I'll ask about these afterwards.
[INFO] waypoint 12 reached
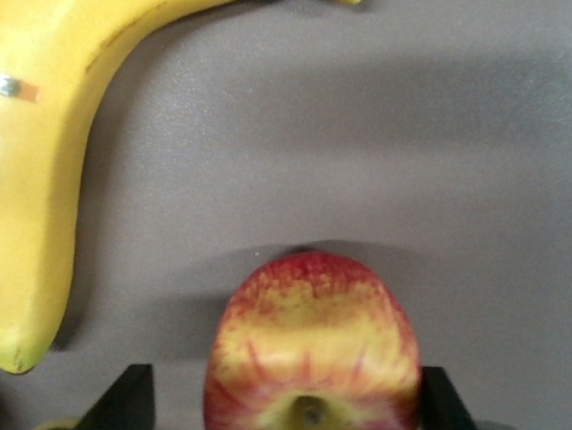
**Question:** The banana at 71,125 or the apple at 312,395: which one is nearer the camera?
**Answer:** The apple.

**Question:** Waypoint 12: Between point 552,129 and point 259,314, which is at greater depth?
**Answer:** Point 552,129.

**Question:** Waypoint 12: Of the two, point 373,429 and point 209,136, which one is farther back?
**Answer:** Point 209,136.

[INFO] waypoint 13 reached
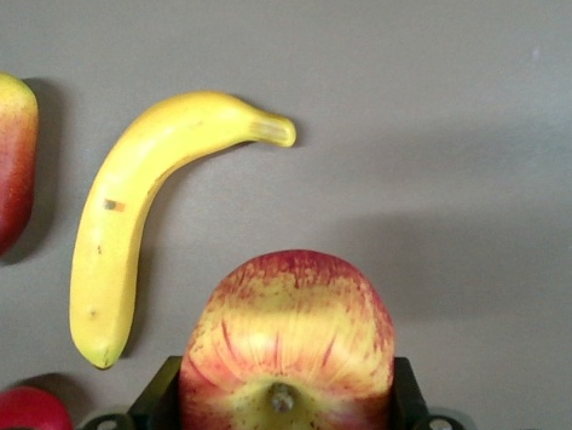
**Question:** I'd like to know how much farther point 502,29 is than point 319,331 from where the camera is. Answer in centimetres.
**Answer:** Approximately 15.0 cm.

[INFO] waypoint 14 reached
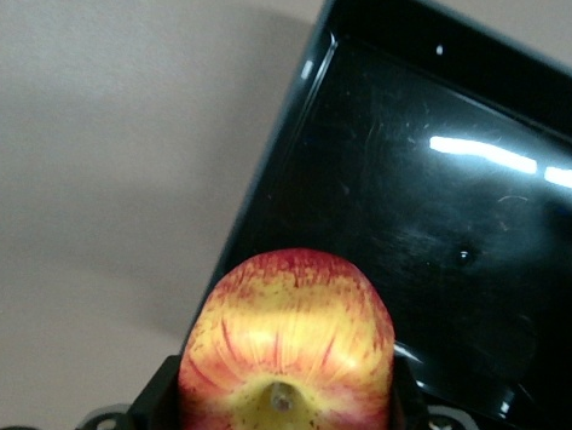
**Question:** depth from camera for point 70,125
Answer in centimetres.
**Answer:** Approximately 34.1 cm.

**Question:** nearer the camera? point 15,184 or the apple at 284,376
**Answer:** The apple at 284,376.

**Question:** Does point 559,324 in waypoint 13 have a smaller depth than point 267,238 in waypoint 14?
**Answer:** Yes.

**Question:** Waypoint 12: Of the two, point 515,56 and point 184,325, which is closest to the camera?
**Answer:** Point 515,56.

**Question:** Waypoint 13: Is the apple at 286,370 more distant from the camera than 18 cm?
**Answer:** No.

